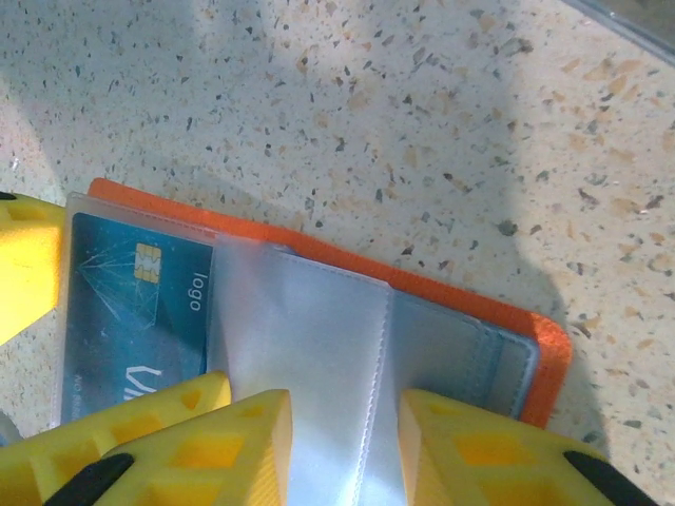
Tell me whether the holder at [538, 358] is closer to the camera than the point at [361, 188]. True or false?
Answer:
True.
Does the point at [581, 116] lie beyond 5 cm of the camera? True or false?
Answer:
True.
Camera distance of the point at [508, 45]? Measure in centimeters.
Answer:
About 8 cm from the camera.
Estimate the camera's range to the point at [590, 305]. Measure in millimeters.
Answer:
Estimated at 80 mm.
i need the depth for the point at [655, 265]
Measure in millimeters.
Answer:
I'd say 74 mm.
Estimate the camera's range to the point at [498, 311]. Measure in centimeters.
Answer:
It's about 9 cm away.
